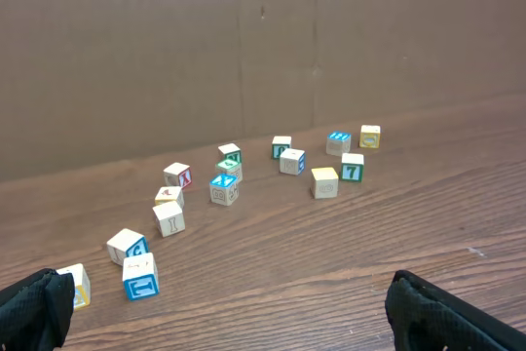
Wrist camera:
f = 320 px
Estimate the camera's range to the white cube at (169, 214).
Approximately 38.4 centimeters.
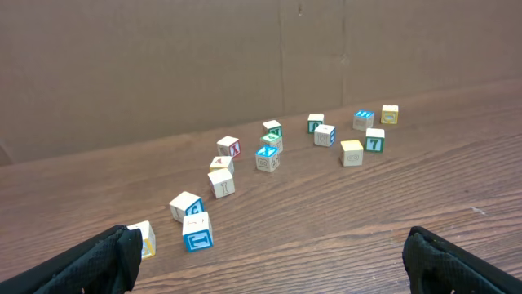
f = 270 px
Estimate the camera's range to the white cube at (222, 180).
Approximately 38.4 centimeters.
